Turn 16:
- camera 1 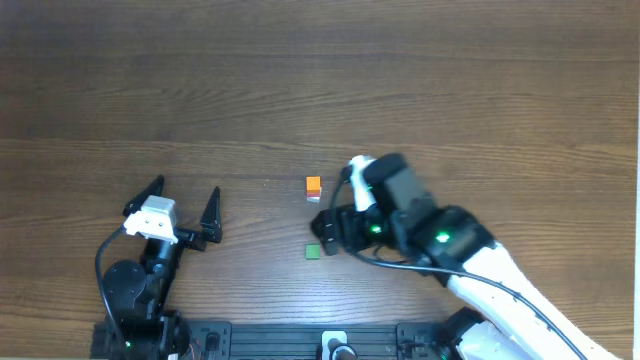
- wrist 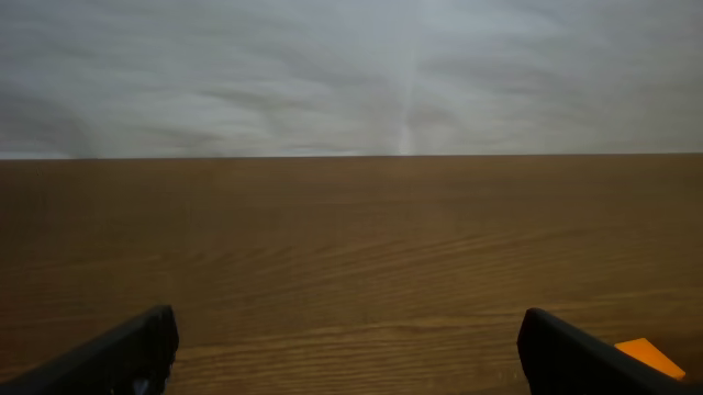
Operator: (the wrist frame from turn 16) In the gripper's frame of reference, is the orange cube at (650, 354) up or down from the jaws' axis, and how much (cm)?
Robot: Estimate: 18.5 centimetres down.
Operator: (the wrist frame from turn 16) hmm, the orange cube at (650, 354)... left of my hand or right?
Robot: I'm going with right.
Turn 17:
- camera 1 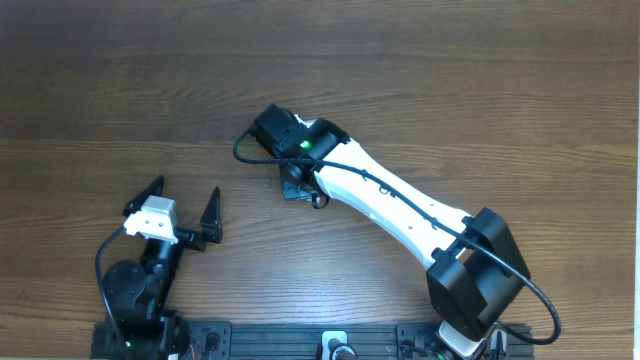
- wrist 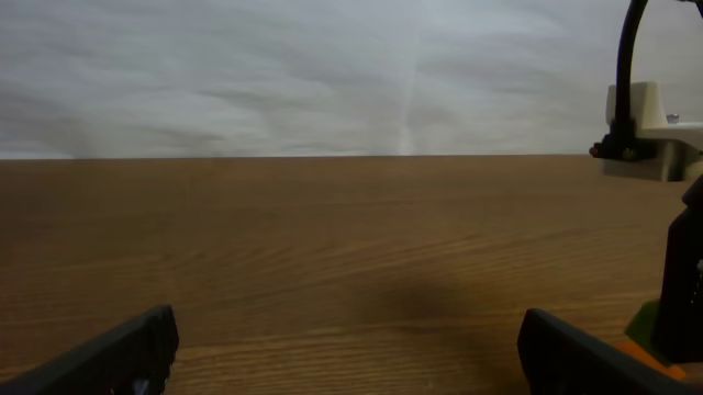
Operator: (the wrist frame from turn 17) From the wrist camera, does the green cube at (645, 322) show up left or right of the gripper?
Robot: That's right.
